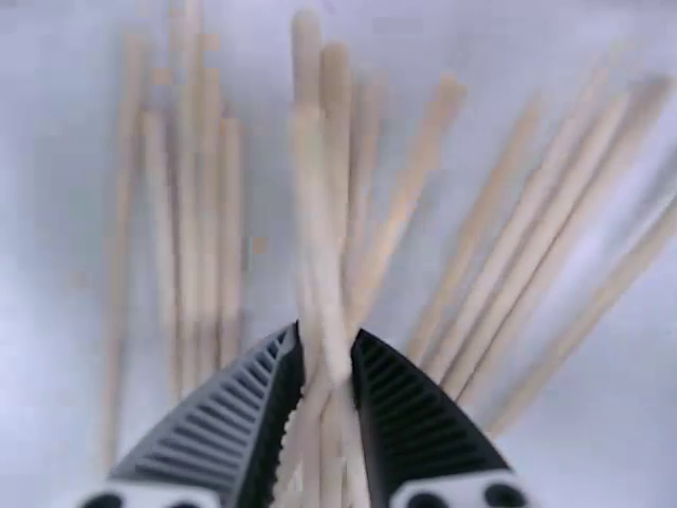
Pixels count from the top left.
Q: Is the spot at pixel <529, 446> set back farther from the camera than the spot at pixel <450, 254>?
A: yep
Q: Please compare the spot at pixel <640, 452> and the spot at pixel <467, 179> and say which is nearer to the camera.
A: The spot at pixel <467, 179> is the nearer one.
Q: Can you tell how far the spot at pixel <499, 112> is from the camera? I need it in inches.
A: I'd estimate 4.8 inches.
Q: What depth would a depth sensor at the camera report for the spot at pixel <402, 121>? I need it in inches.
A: About 4.8 inches.
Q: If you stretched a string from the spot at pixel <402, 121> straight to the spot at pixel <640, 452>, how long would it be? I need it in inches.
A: Looks like 5.6 inches.
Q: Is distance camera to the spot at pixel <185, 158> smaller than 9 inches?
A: yep
